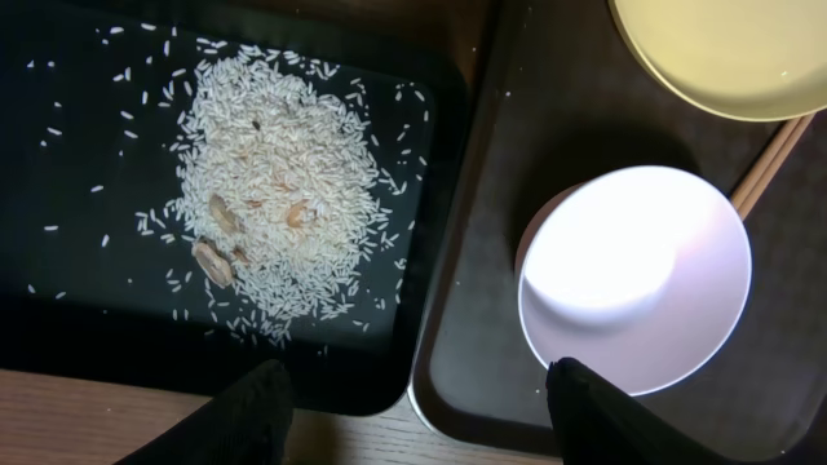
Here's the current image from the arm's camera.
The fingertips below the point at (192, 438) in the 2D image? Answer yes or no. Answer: no
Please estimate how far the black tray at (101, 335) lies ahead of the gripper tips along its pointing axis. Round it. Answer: 12 cm
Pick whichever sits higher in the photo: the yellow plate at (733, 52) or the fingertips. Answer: the yellow plate at (733, 52)
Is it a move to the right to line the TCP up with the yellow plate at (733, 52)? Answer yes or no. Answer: yes
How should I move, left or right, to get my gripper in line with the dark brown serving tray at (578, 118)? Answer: right
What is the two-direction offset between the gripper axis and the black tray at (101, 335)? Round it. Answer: left by 18 cm, down by 8 cm
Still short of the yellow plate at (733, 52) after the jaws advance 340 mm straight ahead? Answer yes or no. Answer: no
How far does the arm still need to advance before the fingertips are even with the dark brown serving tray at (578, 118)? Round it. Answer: 17 cm
